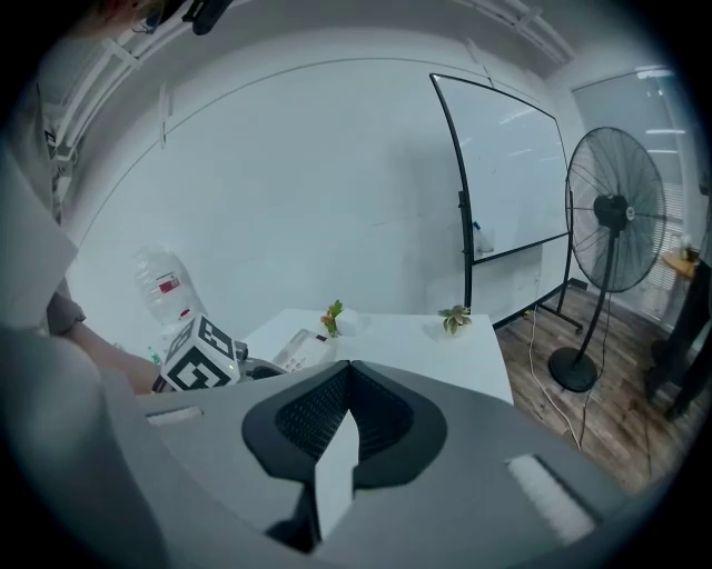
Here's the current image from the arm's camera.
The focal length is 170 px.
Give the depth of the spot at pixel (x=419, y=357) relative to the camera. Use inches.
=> 15.1 in
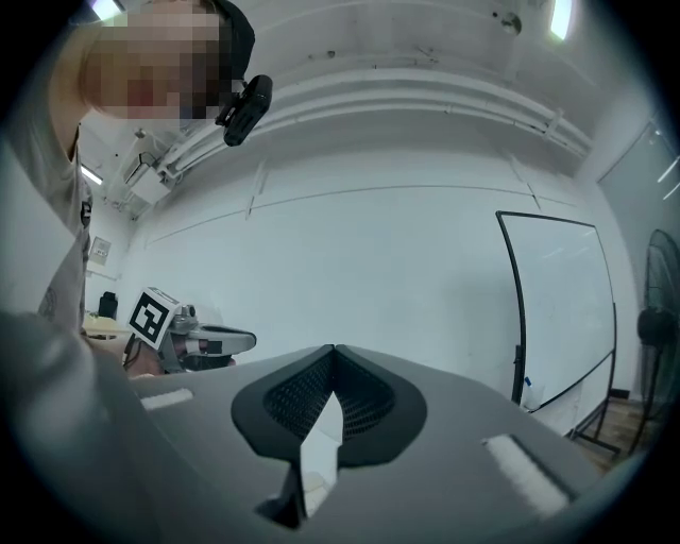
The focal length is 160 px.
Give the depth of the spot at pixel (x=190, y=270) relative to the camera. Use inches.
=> 47.5 in
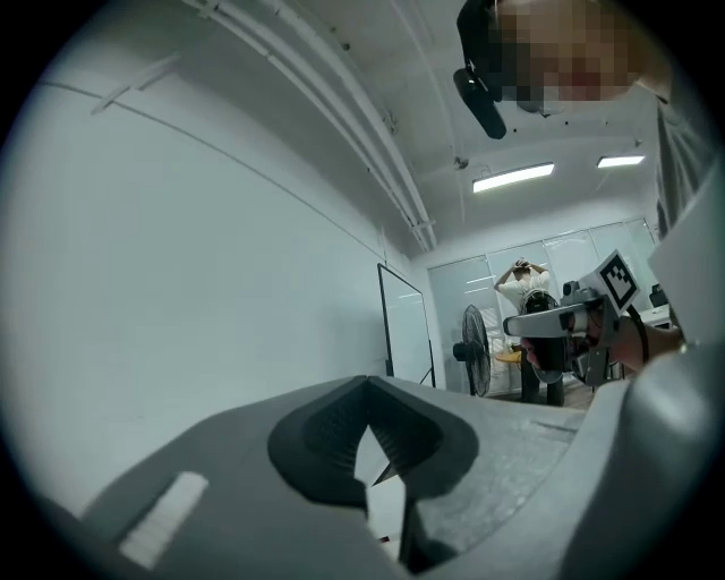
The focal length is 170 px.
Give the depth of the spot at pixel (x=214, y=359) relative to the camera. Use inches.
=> 17.6 in
